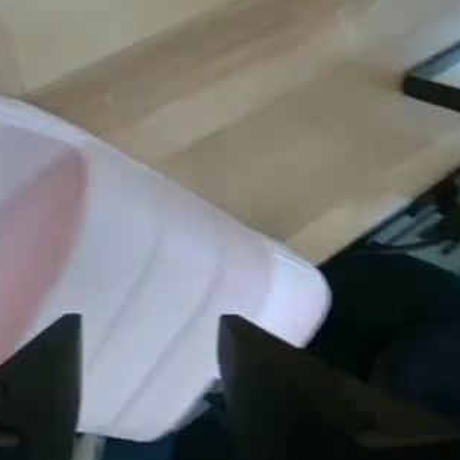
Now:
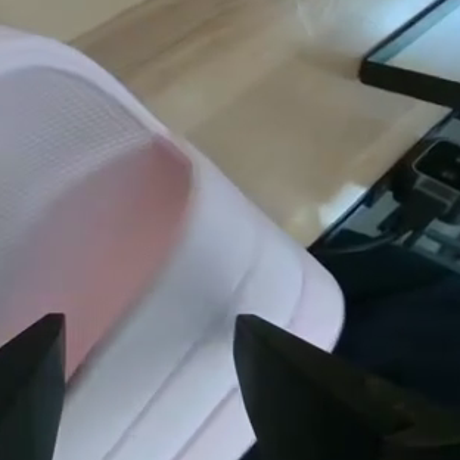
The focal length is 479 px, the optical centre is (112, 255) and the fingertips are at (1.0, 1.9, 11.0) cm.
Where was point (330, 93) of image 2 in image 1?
[373, 103]
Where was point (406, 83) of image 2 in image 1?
[452, 99]
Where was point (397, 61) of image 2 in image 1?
[443, 78]
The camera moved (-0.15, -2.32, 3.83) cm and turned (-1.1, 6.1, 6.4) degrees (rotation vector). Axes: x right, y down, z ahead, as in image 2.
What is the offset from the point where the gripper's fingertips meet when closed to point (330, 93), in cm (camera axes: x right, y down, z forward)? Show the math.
Same point in image 1: (373, 103)
Lens distortion: small
Corrected for the turn = (373, 103) rotated by (1.1, -6.1, -6.4) degrees = (294, 76)
Disparity in x = 294 - 330 = -36 px
Pixels from centre = 294 - 112 = 182 px
Depth = (focal length × move right - pixels from centre × move ahead) / disparity = (479 × (-0.15) - 182 × 3.83) / (-36) = (-71.85 - 697.06) / (-36) = -768.91 / (-36) = 21.4 cm
Right of the camera = (x - centre x) × depth / focal length = (330 - 112) × 21.4 / 479 = 9.7 cm
Down from the camera = (y - centre y) × depth / focal length = (93 - 255) × 21.4 / 479 = -7.2 cm
Offset = (right, down, depth) - fingertips = (9.7, -7.2, 21.4) - (1.0, 1.9, 11.0) = (8.7, -9.1, 10.4) cm
Would closing now pinch that exact spot? no
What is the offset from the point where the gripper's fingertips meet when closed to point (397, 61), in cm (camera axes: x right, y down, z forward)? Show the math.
Same point in image 1: (443, 78)
Lens distortion: small
Corrected for the turn = (443, 78) rotated by (1.1, -6.1, -6.4) degrees = (354, 48)
Disparity in x = 354 - 397 = -43 px
Pixels from centre = 354 - 112 = 242 px
Depth = (focal length × move right - pixels from centre × move ahead) / disparity = (479 × (-0.15) - 242 × 3.83) / (-43) = (-71.85 - 926.86) / (-43) = -998.71 / (-43) = 23.2 cm
Right of the camera ≈ 14.0 cm
Down from the camera ≈ -9.6 cm
Offset = (right, down, depth) - fingertips = (14.0, -9.6, 23.2) - (1.0, 1.9, 11.0) = (13.0, -11.5, 12.2) cm
Would closing now pinch that exact spot? no
